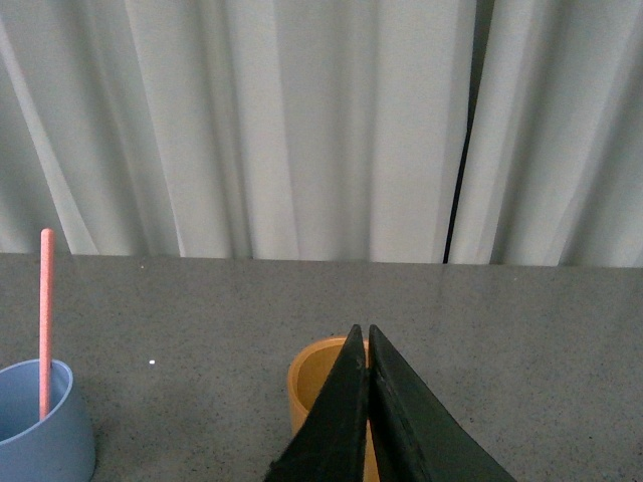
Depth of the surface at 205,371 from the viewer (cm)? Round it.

About 46 cm

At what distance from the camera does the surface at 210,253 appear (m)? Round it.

About 0.68 m

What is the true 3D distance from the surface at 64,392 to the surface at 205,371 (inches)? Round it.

About 6 in

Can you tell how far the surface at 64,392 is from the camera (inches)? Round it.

About 13 in

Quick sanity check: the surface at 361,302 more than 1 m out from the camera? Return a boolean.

False

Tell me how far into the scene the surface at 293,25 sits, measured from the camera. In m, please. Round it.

About 0.48 m

